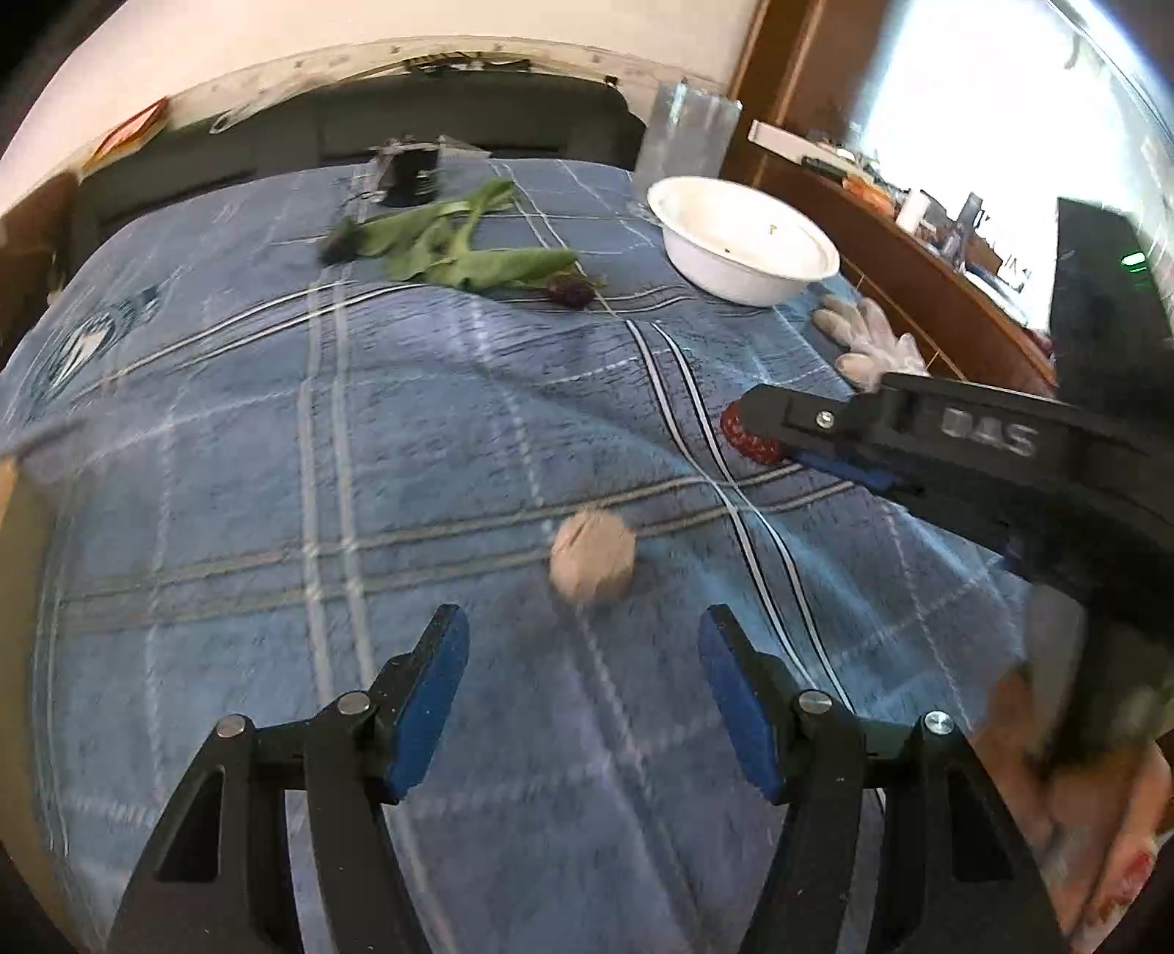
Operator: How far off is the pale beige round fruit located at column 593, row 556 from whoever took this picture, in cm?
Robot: 14 cm.
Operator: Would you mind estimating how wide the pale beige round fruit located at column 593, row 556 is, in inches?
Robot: 1 in.
